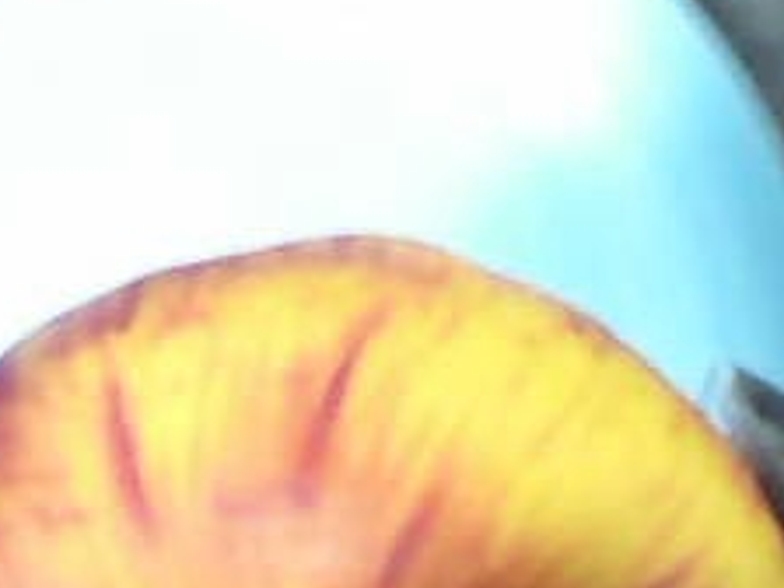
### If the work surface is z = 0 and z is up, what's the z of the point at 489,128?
Roughly 0.0 centimetres.

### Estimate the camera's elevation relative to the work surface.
Roughly 27.2 centimetres.

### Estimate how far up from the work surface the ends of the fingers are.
Roughly 13.7 centimetres.

